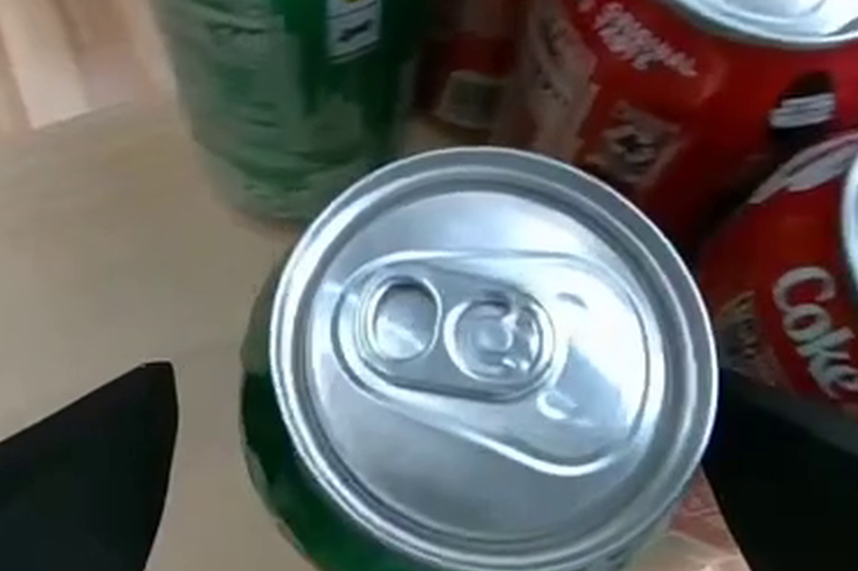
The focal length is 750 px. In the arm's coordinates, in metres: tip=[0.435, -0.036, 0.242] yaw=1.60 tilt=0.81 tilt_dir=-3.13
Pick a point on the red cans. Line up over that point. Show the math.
Red cans: at (738, 10)
Spot straight below the gripper: (454, 392)
Offset right in the image ≈ 0.045 m
Offset up in the image ≈ 0.055 m
Image right, in the arm's axes = (cos(yaw), sin(yaw)) = (cos(1.60), sin(1.60)) = (-0.029, 1.000)
Image up, in the arm's axes = (-sin(yaw), cos(yaw)) = (-1.000, -0.029)
Move = offset right × image right + offset up × image up = 0.045 × (-0.029, 1.000) + 0.055 × (-1.000, -0.029) = (-0.056, 0.043) m
New position = tip + move = (0.435, -0.036) + (-0.056, 0.043) = (0.379, 0.007) m
Distance to move = √((-0.056)² + 0.043²) = 0.071 m
Lined up before the move (within 0.02 m)? 0.071 ≥ 0.02, so no
